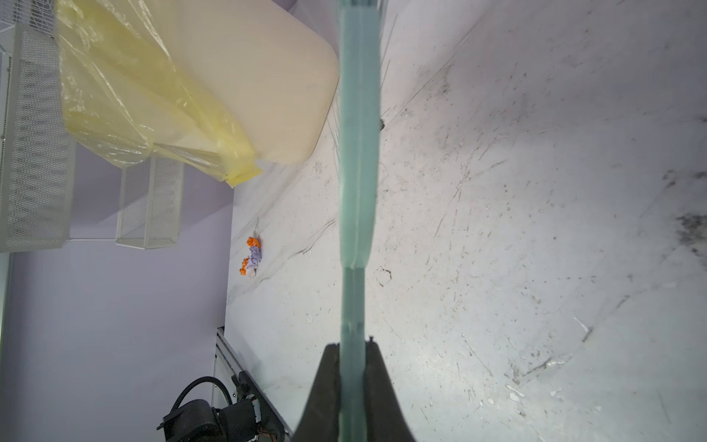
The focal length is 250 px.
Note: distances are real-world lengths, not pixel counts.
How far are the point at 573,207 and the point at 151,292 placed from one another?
81.4cm

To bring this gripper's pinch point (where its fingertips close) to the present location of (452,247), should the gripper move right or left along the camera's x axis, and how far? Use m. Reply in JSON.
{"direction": "right", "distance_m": 0.094}

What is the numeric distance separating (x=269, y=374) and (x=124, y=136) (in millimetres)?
425

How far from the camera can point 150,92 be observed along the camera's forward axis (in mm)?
239

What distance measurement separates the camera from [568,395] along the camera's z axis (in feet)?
0.52

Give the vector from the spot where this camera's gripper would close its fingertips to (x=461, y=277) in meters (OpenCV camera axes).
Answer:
(0.098, 0.001, 0.120)

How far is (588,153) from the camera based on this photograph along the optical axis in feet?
0.52

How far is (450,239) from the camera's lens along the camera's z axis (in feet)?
0.73

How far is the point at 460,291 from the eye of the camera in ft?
0.70

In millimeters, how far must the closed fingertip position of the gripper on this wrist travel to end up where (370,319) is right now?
205

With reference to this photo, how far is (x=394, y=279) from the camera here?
26.6cm

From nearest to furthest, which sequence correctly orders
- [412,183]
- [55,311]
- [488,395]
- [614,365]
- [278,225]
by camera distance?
[614,365] < [488,395] < [412,183] < [278,225] < [55,311]

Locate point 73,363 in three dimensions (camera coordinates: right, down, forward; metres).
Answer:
(-0.603, 0.306, 0.543)

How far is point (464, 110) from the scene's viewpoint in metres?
0.22

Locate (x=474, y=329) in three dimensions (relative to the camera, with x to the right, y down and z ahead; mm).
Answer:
(103, 89, 204)

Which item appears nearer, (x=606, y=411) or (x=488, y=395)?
(x=606, y=411)

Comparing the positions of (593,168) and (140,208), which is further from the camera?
(140,208)

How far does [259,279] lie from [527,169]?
0.50m

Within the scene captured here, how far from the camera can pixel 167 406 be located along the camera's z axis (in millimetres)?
657

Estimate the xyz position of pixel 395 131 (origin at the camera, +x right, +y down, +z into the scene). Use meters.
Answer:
(0.052, -0.086, 0.278)

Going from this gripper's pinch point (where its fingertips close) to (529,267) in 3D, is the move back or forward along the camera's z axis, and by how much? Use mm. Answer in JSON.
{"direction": "forward", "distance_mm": 85}

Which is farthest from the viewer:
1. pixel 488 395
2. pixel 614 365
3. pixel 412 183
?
pixel 412 183

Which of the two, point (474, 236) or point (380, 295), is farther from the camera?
point (380, 295)

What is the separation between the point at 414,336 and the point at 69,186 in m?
0.68

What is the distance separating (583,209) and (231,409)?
0.57 metres

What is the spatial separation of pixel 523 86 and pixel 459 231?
115 mm

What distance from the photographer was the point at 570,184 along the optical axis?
166 millimetres
